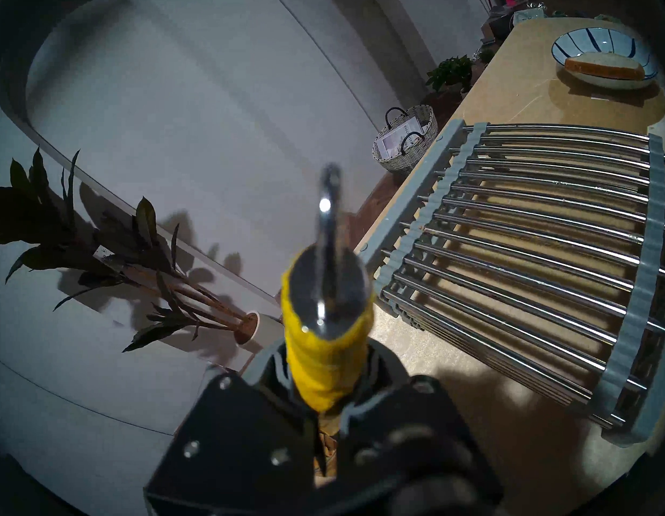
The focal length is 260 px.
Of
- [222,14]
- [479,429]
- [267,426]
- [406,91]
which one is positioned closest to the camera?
[267,426]

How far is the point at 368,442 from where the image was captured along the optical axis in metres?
0.058

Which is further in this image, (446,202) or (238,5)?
(238,5)

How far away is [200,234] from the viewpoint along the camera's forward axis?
57.27 inches

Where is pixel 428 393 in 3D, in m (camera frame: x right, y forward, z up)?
(0.028, 0.072, -0.039)

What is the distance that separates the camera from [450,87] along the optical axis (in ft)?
5.995

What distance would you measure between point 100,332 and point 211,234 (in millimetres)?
844

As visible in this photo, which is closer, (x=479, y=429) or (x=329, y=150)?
(x=479, y=429)

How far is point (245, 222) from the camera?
157.3 centimetres

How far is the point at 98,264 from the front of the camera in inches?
35.50

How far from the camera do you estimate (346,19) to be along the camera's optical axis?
149.4 centimetres

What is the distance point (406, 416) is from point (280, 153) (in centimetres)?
167.4

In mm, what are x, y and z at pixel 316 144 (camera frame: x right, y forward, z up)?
(-90, 1479, 657)

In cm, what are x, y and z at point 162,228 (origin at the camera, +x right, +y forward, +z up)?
(-90.4, 131.1, 15.7)

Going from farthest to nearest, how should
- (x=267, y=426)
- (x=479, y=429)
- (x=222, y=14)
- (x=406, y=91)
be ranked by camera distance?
(x=406, y=91) → (x=222, y=14) → (x=479, y=429) → (x=267, y=426)

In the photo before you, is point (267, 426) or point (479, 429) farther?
point (479, 429)

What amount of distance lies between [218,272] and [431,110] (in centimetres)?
140.4

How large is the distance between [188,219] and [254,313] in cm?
64.2

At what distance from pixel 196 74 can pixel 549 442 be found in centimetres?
172.5

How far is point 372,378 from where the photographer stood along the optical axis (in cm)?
8.2

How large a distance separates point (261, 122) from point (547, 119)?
1.469 meters

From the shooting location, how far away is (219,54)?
107.2 cm

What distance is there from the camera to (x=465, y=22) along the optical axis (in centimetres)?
178.5
